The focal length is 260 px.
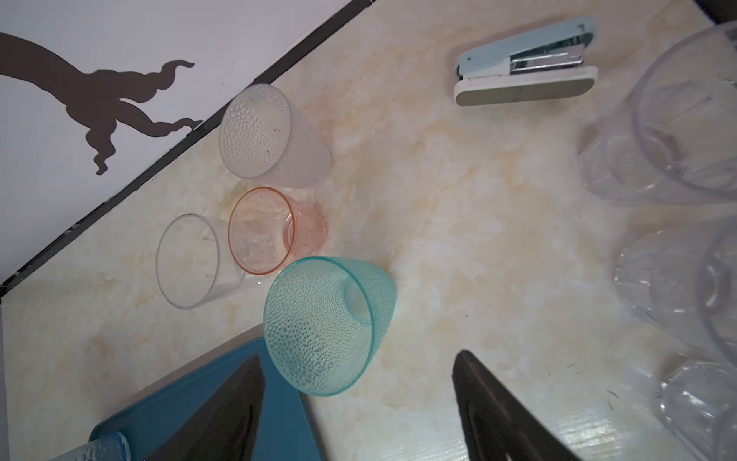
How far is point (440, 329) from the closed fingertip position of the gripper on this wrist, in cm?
17.3

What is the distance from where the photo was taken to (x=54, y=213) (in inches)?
18.04

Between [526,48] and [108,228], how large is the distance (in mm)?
622

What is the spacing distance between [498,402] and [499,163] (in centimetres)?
21.5

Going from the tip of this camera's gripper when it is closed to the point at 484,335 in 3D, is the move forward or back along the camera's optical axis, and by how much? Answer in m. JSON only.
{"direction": "forward", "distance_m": 0.134}

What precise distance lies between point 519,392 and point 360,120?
0.283 metres

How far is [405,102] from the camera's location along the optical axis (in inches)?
10.82

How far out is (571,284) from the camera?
0.210m

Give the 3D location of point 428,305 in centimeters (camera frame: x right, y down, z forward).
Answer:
(6.7, 7.7, 24.7)

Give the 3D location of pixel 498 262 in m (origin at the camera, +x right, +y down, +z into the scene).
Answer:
(0.124, 0.037, 0.230)

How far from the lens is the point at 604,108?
21.4 cm

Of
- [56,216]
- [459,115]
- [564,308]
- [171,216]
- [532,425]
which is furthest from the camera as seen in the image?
[56,216]

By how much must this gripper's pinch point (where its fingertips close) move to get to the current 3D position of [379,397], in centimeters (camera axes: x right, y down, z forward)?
(2.1, 11.4, 16.0)

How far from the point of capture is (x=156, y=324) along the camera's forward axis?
37.4cm

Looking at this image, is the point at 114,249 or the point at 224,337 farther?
the point at 114,249

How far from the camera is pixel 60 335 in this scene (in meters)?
0.453

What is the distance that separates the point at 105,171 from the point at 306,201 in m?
0.374

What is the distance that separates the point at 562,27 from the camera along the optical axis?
20.5 centimetres

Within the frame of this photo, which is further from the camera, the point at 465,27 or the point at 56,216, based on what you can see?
the point at 56,216

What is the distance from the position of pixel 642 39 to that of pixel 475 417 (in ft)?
0.990

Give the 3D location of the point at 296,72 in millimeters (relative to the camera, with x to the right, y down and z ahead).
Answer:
(-79, -174, 330)

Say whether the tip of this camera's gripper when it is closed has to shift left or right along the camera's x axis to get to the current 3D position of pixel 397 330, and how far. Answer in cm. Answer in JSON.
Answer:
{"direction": "right", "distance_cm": 3.9}

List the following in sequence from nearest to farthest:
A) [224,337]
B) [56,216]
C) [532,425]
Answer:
1. [532,425]
2. [224,337]
3. [56,216]

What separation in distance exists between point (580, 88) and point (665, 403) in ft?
0.743

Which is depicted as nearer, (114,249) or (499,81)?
(499,81)

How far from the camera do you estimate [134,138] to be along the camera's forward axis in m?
0.393

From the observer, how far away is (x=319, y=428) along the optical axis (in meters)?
0.273
